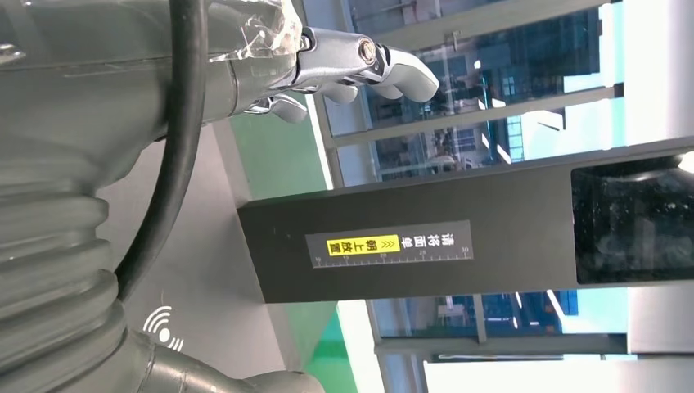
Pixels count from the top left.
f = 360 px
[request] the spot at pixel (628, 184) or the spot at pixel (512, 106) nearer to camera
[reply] the spot at pixel (628, 184)
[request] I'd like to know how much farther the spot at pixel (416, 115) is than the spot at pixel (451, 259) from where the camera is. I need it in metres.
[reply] around 2.08 m
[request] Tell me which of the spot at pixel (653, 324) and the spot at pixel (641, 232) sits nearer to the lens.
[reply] the spot at pixel (641, 232)
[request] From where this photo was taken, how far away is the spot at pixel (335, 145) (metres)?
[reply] around 2.79 m
